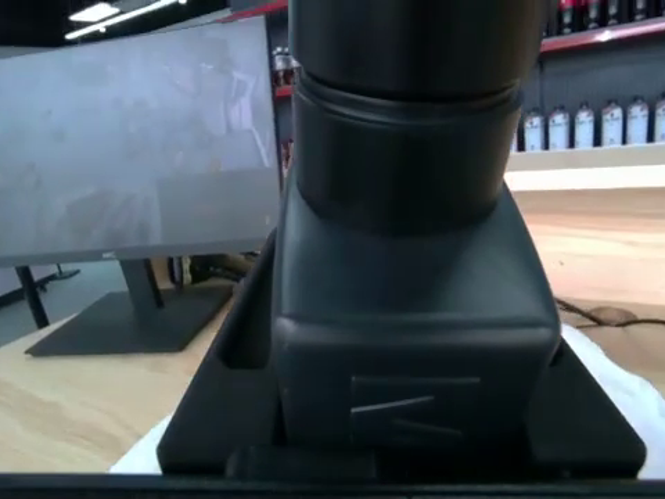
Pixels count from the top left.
> Which sits further from the lens, the spot at pixel (68, 415) or the spot at pixel (222, 226)? Reply in plain English.
From the camera's viewpoint, the farther of the spot at pixel (222, 226) and the spot at pixel (68, 415) is the spot at pixel (222, 226).
> Which sits further from the lens, the spot at pixel (262, 158) or the spot at pixel (348, 129)? Reply in plain English.
From the camera's viewpoint, the farther of the spot at pixel (348, 129) and the spot at pixel (262, 158) is the spot at pixel (262, 158).
> What depth does the camera see the spot at pixel (191, 230) at? I need it in centimetres. Reply in plain English.
The scene depth at the spot at pixel (191, 230) is 57.3 cm.
> What's the distance from my viewpoint to the spot at pixel (110, 361)? I need it in centimetres. Reply in plain English.
The scene depth at the spot at pixel (110, 361) is 55.5 cm.
> Let me know the depth of the spot at pixel (89, 379). I need it in centimetres. Reply in plain English.
In this image, the depth of the spot at pixel (89, 379) is roughly 52.0 cm.
> Give me the direct distance from the spot at pixel (262, 158) to the spot at pixel (68, 415). I need it in centimetres. Reply in plain English.
distance from the spot at pixel (262, 158) to the spot at pixel (68, 415) is roughly 34.1 cm
